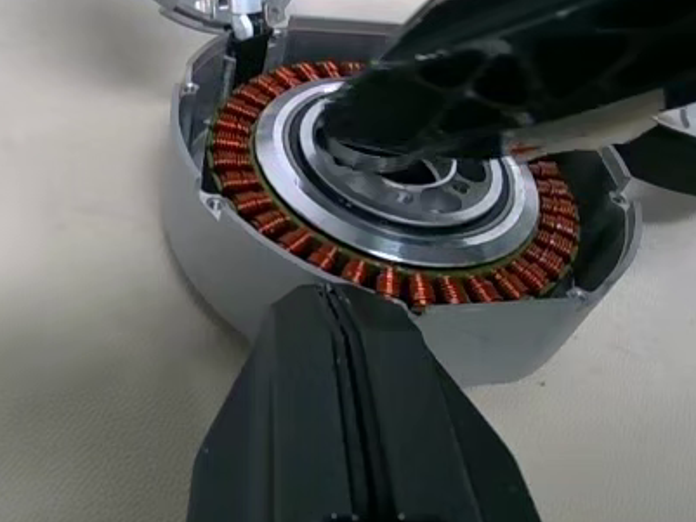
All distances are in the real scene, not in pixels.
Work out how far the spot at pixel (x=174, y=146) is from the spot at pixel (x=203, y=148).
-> 1.1 cm
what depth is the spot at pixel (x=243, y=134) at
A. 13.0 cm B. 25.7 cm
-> A. 13.0 cm
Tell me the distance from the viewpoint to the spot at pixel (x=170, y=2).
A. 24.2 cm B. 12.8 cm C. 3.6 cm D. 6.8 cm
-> B. 12.8 cm
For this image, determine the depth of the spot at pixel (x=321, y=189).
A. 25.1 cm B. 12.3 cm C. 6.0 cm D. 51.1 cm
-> B. 12.3 cm
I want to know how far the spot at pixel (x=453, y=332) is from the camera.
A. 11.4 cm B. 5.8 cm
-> A. 11.4 cm
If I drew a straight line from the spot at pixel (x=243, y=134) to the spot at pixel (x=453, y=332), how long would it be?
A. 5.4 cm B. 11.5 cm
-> A. 5.4 cm
